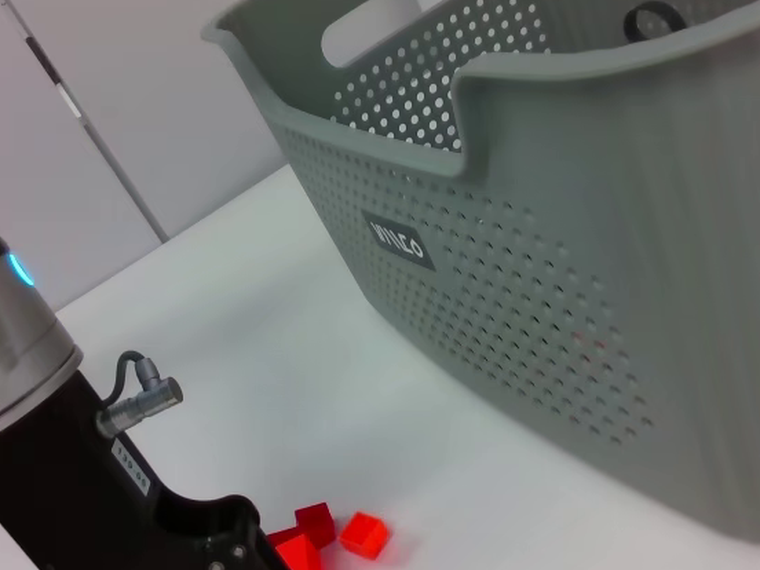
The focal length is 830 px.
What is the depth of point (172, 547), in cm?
27.9
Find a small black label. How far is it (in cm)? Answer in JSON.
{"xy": [395, 237], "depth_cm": 35.8}
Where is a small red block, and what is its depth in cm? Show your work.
Pixel: (365, 536)
Opposite edges: (349, 524), (383, 547)
Size in pixels = sqrt((383 - 349)^2 + (547 - 524)^2) = 41 px
True size ≈ 1.8 cm
Depth = focal length * true size / size in pixels = 830 * 1.8 / 41 = 36.4 cm
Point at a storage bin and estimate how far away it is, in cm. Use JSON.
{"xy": [561, 219], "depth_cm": 23.6}
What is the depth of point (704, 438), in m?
0.255
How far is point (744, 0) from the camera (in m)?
0.437
